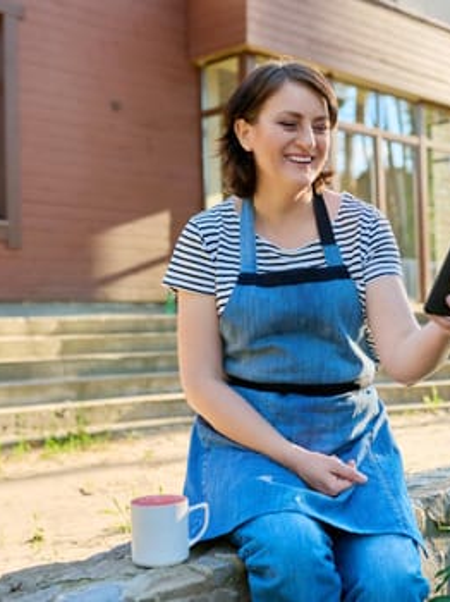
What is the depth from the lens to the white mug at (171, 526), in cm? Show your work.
Opposite edges: (131, 528), (207, 528)
True size parallel to the image plane: about 16.1 cm
Size in the image = 207 - 131 = 76 px
Focal length: about 880 px
Distance from the camera = focal length * true size / size in the image = 880 * 16.1 / 76 = 186.4 cm
